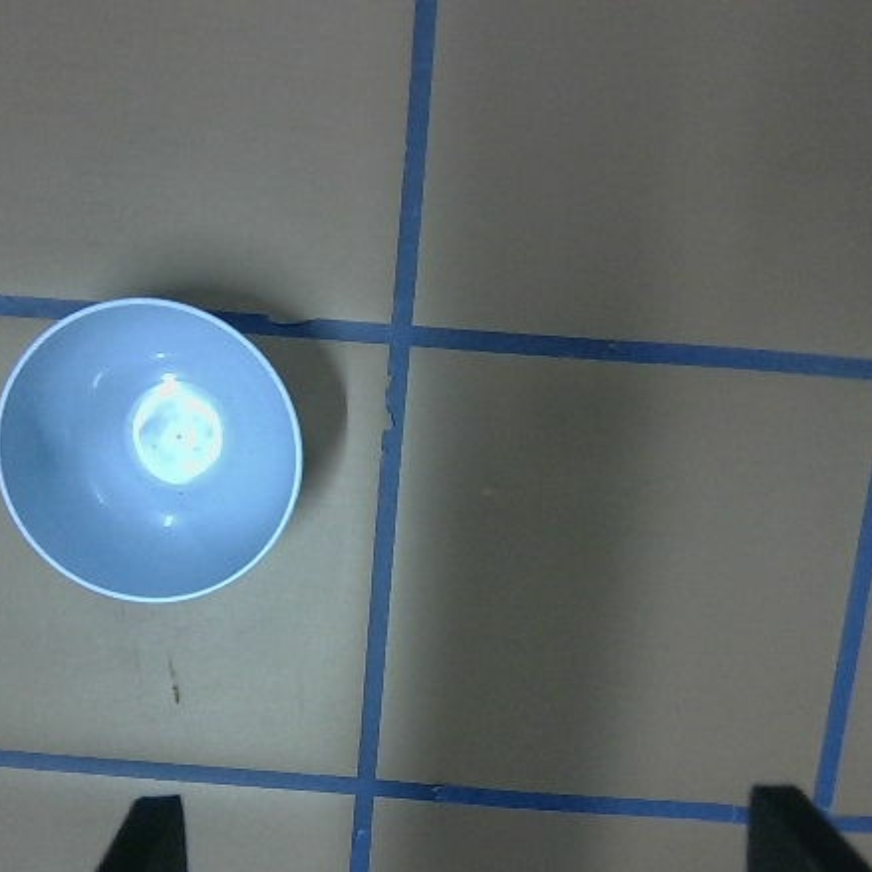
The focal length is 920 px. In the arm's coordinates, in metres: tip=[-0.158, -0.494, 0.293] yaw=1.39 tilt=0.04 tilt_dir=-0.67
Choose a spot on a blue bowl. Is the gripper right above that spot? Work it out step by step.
Blue bowl: pixel (151, 457)
Going straight down, the gripper lands at: (430, 503)
Error right in the picture ≈ -0.136 m
Error up in the picture ≈ 0.026 m
Picture right, in the arm's axes = (cos(yaw), sin(yaw)) = (cos(1.39), sin(1.39)) = (0.180, 0.984)
Picture up, in the arm's axes = (-sin(yaw), cos(yaw)) = (-0.984, 0.180)
Move = error right · picture right + error up · picture up = -0.136 · (0.180, 0.984) + 0.026 · (-0.984, 0.180) = (-0.050, -0.129) m
Target = tip + move = (-0.158, -0.494) + (-0.050, -0.129) = (-0.208, -0.623) m
Length of the move = √((-0.050)² + (-0.129)²) = 0.138 m
Lined up (within 0.02 m)? 0.138 ≥ 0.02, so no
